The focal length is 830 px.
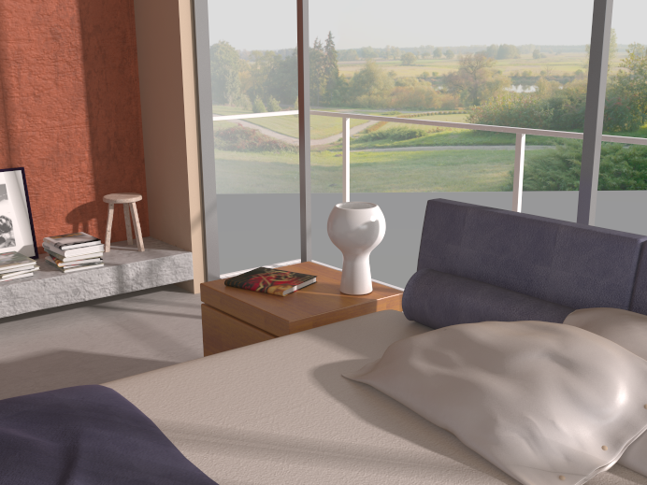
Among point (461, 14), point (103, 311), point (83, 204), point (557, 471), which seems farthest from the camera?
point (461, 14)

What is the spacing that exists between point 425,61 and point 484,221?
19216mm

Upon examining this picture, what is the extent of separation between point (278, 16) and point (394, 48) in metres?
3.03

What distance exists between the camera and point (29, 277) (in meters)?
4.59

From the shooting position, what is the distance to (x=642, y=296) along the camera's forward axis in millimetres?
2335

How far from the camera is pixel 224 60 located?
21460 millimetres

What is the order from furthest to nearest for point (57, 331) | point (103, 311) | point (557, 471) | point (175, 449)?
point (103, 311)
point (57, 331)
point (175, 449)
point (557, 471)

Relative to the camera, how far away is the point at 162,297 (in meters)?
5.11

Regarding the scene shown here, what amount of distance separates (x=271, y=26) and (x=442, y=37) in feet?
14.1

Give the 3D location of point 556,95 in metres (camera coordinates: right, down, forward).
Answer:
(5.90, -3.70, 21.46)

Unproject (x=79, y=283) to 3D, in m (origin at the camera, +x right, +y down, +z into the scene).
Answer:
(-1.40, 0.23, 4.69)

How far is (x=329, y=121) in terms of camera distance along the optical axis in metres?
21.7

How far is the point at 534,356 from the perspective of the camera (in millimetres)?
2036

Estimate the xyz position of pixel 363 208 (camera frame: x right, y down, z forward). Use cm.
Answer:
(15, -13, 325)

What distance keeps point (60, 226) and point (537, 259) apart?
345 cm

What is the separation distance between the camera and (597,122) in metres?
2.88

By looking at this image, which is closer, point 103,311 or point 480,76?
point 103,311

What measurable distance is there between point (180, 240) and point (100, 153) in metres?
0.76

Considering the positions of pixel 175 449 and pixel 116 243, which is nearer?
pixel 175 449

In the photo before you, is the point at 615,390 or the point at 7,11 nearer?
the point at 615,390

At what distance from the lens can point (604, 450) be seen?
73.2 inches

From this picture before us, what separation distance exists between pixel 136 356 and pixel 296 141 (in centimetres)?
1806

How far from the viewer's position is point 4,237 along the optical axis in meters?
4.87
